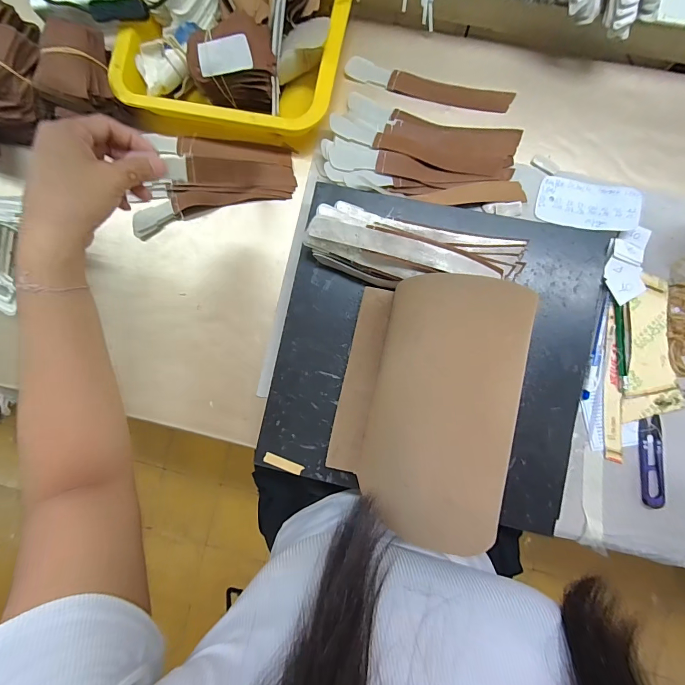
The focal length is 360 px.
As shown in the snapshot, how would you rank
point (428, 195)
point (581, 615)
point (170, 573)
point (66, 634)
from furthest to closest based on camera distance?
point (170, 573) > point (428, 195) > point (581, 615) > point (66, 634)

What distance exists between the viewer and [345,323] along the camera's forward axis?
1.215ft

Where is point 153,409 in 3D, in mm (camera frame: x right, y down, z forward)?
(-220, 78, 416)

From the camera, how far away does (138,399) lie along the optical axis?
419 mm

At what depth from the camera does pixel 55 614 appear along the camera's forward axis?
18.7cm

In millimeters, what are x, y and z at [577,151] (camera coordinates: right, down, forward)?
(266, -216, 404)

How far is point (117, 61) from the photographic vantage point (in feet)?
1.333

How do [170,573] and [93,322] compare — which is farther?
[170,573]

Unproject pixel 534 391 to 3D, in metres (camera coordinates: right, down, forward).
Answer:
(0.191, 0.049, 0.355)

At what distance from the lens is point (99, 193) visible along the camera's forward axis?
270mm

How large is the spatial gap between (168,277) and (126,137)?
0.168m

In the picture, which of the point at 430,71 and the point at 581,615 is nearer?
the point at 581,615

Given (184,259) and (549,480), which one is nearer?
(549,480)

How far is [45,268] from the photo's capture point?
249 mm

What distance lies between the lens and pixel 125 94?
403 mm

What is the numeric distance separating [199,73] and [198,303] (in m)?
0.246

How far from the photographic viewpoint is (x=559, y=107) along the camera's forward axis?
411 millimetres

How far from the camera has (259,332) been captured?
42.6 cm

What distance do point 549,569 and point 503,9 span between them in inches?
50.77

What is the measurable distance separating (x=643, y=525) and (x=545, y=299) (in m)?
0.264

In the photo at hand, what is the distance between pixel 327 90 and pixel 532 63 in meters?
0.239

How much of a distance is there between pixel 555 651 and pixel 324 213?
1.149 feet

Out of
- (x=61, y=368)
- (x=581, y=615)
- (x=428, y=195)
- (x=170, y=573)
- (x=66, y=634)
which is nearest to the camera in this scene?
(x=66, y=634)
